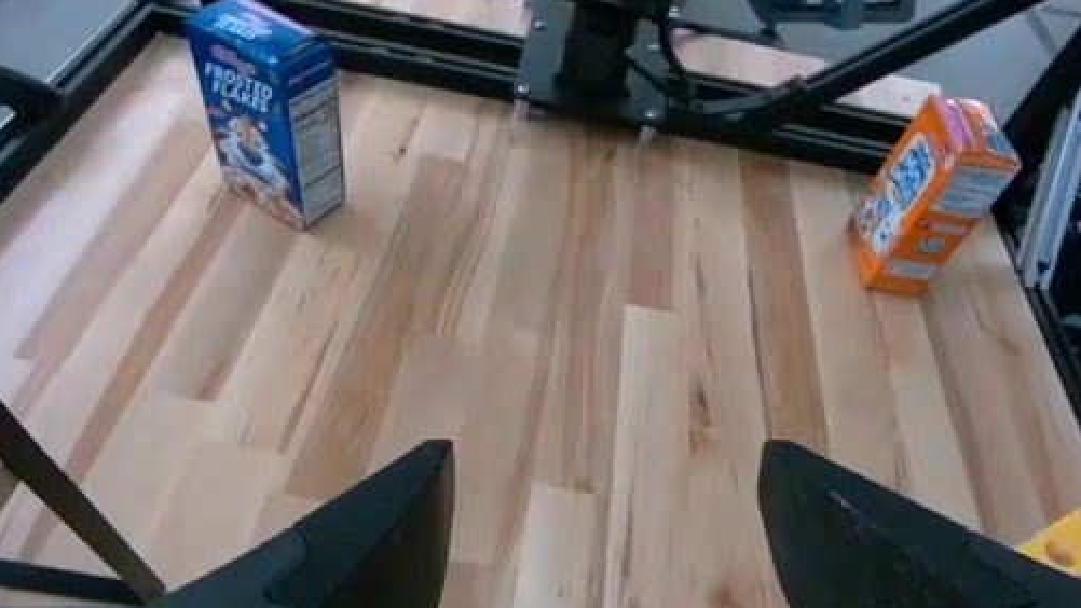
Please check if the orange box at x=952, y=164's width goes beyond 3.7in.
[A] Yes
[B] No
B
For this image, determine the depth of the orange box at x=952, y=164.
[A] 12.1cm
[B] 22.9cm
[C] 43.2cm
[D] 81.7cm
C
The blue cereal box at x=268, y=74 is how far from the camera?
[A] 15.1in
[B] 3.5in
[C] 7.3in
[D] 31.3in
A
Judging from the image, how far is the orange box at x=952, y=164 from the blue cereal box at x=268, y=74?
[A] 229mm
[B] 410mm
B
